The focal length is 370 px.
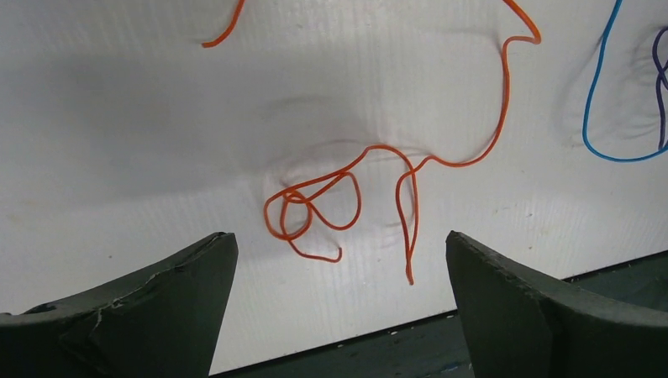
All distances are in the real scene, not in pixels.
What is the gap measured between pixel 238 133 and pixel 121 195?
0.210 feet

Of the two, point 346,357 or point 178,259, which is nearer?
point 178,259

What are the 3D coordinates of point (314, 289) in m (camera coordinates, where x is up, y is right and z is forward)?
(-0.063, -0.013, 0.228)

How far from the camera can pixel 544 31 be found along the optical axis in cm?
17.6

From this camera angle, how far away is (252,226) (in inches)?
7.77

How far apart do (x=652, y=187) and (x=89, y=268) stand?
357mm

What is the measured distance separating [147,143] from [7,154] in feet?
0.19

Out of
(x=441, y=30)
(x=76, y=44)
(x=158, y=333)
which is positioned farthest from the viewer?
(x=441, y=30)

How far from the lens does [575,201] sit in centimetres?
23.6

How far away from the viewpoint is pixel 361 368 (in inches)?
10.74

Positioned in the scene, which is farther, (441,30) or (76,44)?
(441,30)

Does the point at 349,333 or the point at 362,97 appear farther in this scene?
the point at 349,333

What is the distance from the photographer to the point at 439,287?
0.25 metres

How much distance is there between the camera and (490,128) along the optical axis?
197mm

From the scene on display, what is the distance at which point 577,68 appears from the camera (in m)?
0.19

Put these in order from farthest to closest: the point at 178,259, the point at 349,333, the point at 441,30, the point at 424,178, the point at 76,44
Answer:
the point at 349,333 → the point at 424,178 → the point at 441,30 → the point at 76,44 → the point at 178,259

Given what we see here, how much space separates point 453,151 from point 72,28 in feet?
0.59

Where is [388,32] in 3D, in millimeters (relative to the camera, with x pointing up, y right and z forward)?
(70, 24, 163)

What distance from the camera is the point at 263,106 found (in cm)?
16.8

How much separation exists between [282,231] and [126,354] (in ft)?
0.42

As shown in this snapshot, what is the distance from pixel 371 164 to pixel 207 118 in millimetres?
84

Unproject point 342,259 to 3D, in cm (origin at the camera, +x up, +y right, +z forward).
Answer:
(-4.3, 0.5, 22.0)

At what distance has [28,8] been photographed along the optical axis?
0.14m
